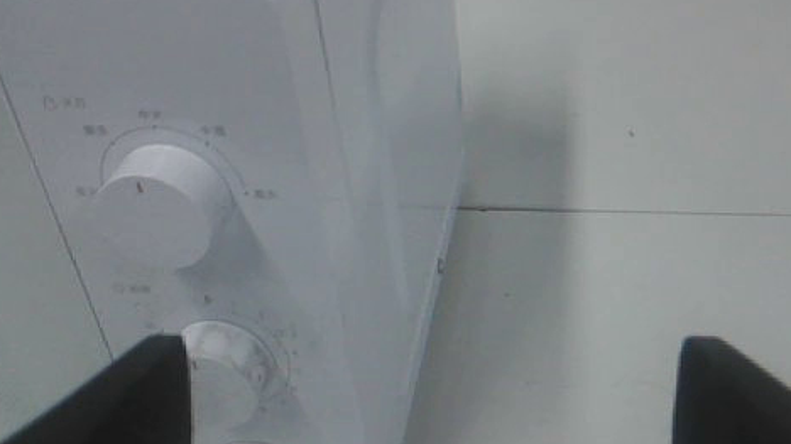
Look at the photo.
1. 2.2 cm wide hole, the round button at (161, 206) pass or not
no
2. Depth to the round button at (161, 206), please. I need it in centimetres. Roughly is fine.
25 cm, roughly.
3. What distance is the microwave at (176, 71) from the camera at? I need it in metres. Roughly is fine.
It's about 0.25 m away.
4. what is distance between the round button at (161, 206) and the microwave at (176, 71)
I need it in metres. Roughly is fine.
Approximately 0.04 m.
